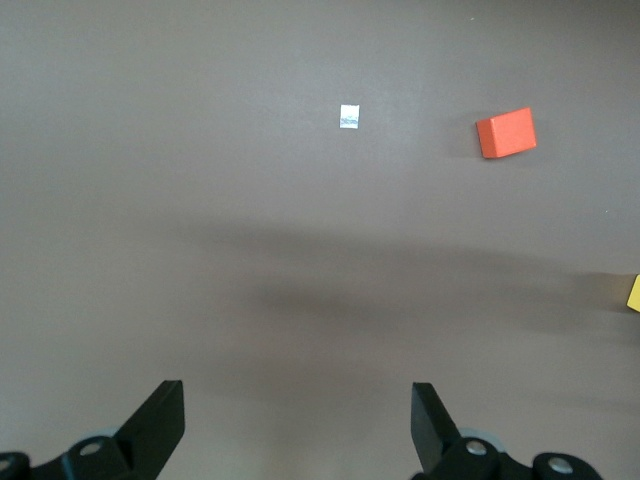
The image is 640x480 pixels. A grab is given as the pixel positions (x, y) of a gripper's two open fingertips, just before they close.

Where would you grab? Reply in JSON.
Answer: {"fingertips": [[468, 135], [536, 129]]}

